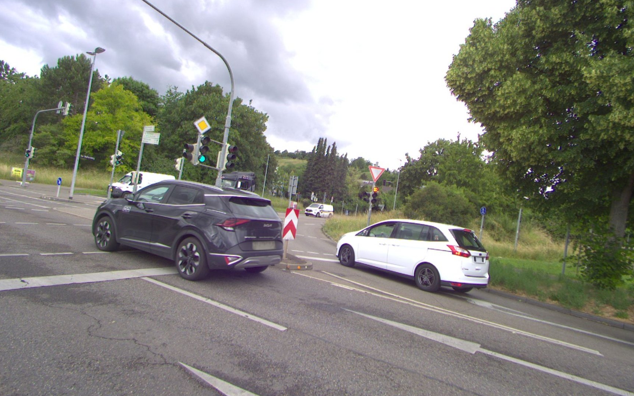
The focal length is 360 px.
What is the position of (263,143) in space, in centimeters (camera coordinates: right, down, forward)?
(-946, -905, 6367)

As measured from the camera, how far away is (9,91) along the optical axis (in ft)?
159

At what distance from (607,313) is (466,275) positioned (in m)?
3.84

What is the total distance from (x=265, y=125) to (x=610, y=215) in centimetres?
5535

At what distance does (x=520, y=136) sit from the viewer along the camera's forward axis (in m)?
9.40

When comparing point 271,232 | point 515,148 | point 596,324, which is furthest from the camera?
point 515,148

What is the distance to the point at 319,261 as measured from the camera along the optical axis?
1087 centimetres

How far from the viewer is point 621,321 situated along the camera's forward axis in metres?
8.44

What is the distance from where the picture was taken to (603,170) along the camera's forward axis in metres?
10.1

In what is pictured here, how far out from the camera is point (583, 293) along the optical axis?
929 centimetres

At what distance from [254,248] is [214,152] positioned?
5196 centimetres

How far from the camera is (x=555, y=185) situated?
12321 millimetres

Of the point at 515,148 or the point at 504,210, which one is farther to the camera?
the point at 504,210

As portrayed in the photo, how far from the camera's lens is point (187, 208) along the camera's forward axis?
648cm

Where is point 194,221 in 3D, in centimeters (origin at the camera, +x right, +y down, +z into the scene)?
(-208, 39, 614)

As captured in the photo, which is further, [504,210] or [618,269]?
[504,210]

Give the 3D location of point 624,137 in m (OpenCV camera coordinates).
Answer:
(6.97, -1.32, 8.36)

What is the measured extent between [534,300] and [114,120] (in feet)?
168

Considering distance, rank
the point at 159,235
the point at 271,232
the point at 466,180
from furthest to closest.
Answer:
the point at 466,180, the point at 159,235, the point at 271,232

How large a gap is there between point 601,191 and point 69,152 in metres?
50.9

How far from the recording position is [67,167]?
46.7 m

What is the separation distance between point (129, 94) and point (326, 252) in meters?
48.0
